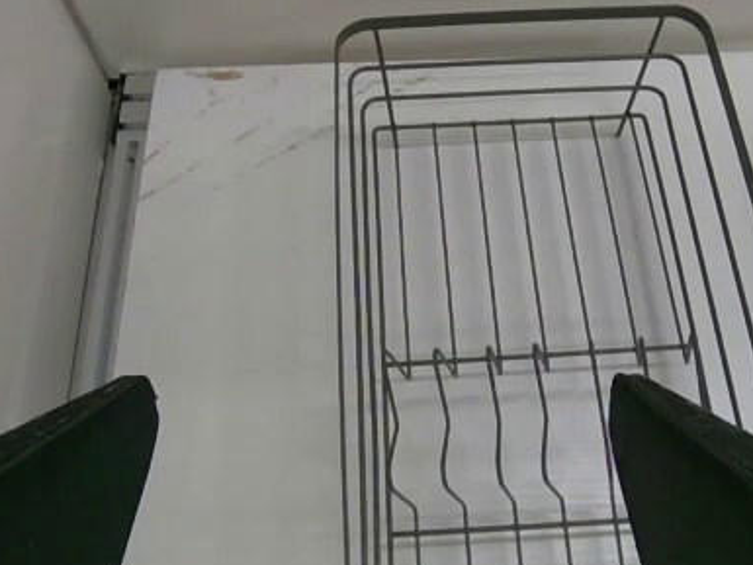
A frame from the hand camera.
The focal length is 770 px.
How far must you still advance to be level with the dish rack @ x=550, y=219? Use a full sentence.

For the fingertips to be even with the dish rack, the arm must advance 0.326 meters.

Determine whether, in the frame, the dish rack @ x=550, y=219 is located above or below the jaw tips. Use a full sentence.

In the frame, the dish rack @ x=550, y=219 is above the jaw tips.

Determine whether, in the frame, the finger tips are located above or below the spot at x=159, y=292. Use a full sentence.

The finger tips appear below the spot at x=159, y=292 in the frame.

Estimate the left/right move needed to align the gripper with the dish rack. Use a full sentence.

The lateral offset of the dish rack from the gripper fingertips is 0.114 meters to the right.

